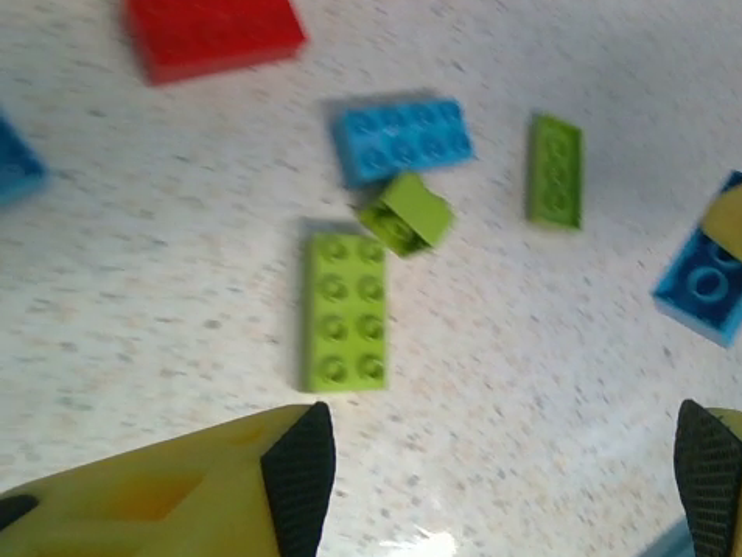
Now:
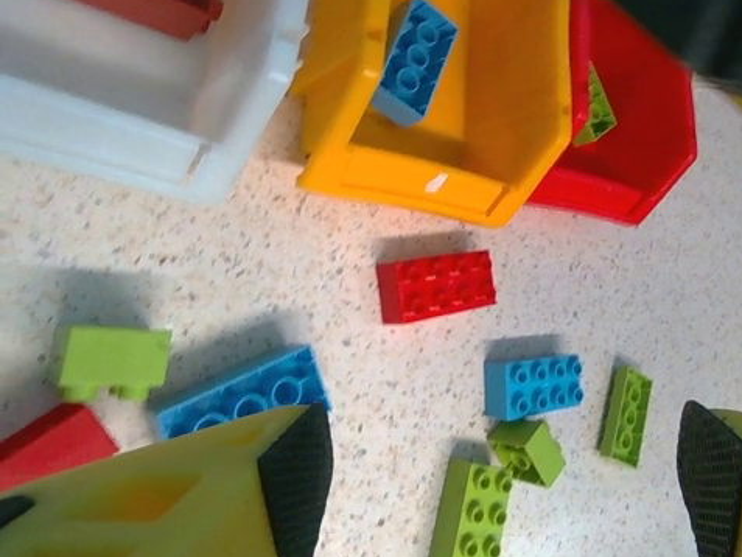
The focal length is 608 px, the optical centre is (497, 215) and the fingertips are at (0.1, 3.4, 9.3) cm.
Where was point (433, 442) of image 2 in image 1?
[271, 225]
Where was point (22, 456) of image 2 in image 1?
out of view
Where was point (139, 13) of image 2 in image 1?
out of view
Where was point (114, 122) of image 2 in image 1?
out of view
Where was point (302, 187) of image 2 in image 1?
out of view
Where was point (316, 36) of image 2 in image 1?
out of view
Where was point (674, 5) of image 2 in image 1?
out of view
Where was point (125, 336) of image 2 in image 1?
out of view
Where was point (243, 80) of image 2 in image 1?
out of view
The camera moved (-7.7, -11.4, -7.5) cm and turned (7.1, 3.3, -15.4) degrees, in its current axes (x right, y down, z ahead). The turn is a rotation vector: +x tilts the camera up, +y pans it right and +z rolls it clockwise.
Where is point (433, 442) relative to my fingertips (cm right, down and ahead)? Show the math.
In image 1: (271, 225)
Lens distortion: small
Without the rotation = (271, 225) rotated by (-7.1, -3.3, 15.4) degrees = (225, 234)
Disparity in x = 225 − 433 = -208 px
Pixels from centre = 225 − 497 = -272 px
Depth = (focal length × move right − pixels from centre × move ahead) ÷ disparity = (608 × (-7.7) − (-272) × (-7.5)) ÷ (-208) = (-4681.6 − 2040) ÷ (-208) = -6721.6 ÷ (-208) = 32.3 cm
Right of the camera = (x − centre x) × depth ÷ focal length = (433 − 497) × 32.3 ÷ 608 = -3.4 cm
Down from the camera = (y − centre y) × depth ÷ focal length = (442 − 215) × 32.3 ÷ 608 = 12.1 cm
Offset = (right, down, depth) − fingertips = (-3.4, 12.1, 32.3) − (0.1, 3.4, 9.3) = (-3.5, 8.7, 23.0) cm
If I closed now, would that point be between the fingertips? no
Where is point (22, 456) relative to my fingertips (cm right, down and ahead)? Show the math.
In image 1: out of view, so can't triangulate
Depth ≈ 18.6 cm
Right of the camera ≈ -14.7 cm
Down from the camera ≈ 7.5 cm
Offset = (right, down, depth) − fingertips = (-14.7, 7.5, 18.6) − (0.1, 3.4, 9.3) = (-14.8, 4.1, 9.3) cm
If I closed now, would that point be between the fingertips? no
